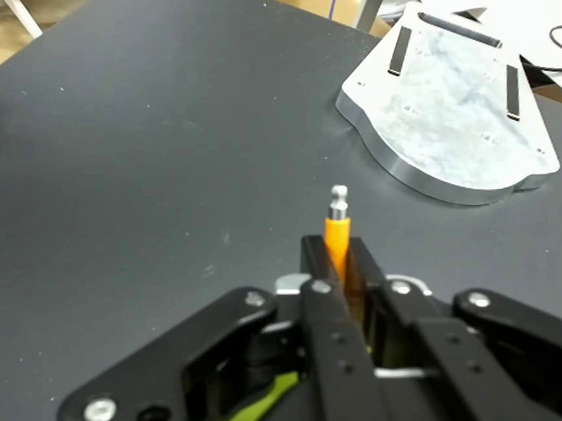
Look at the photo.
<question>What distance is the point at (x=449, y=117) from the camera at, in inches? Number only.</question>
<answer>16.2</answer>
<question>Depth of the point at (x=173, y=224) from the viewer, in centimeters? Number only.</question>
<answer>30.0</answer>
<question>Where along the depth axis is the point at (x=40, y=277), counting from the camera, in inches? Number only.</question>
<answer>10.1</answer>
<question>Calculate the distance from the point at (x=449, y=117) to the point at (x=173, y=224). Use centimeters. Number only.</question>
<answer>25.5</answer>
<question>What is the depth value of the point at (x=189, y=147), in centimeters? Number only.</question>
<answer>34.8</answer>
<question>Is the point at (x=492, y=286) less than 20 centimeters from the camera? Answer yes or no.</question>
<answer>no</answer>
